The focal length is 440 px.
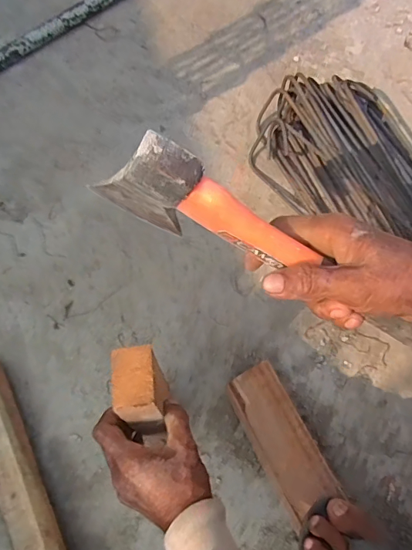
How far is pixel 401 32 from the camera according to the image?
0.867 m

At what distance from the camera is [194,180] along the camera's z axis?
26.9 cm

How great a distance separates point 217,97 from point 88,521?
0.724m

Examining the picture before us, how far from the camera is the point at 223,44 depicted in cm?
86.6

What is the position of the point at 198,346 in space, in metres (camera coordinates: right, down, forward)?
(-0.011, 0.108, 0.659)

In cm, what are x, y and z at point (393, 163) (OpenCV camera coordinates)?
(29.5, -17.5, 68.7)

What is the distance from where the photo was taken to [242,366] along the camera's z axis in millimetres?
648

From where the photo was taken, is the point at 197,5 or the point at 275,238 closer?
the point at 275,238

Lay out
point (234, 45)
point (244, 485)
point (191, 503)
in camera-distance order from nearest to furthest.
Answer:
point (191, 503) < point (244, 485) < point (234, 45)

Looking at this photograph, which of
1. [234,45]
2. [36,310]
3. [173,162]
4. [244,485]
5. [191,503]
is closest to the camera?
[173,162]

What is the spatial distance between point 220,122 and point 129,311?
387 millimetres

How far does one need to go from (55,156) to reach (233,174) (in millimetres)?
320

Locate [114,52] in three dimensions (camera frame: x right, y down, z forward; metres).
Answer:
(-0.180, -0.438, 0.865)

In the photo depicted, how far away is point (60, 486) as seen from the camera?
586mm

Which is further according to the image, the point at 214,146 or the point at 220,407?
the point at 214,146

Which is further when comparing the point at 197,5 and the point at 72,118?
the point at 197,5

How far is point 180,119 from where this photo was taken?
31.75 inches

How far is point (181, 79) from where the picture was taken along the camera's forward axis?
0.838m

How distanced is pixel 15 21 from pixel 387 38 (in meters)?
0.761

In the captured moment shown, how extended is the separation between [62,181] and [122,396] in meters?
0.490

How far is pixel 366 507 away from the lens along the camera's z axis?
22.67 inches

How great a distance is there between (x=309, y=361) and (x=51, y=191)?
1.682ft

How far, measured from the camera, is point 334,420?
24.25 inches
